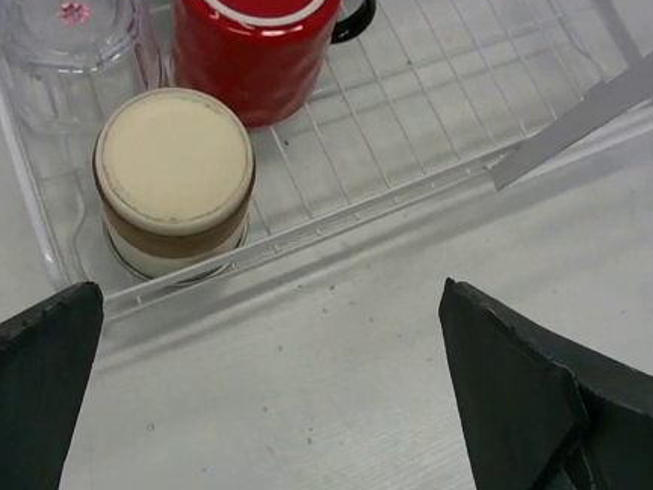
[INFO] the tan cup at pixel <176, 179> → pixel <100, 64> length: 6 cm
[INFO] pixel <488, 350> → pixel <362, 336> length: 25 cm
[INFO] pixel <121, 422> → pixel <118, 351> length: 4 cm
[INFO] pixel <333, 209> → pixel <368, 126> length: 7 cm
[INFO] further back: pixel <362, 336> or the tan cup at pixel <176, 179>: pixel <362, 336>
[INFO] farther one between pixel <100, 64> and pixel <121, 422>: pixel <121, 422>
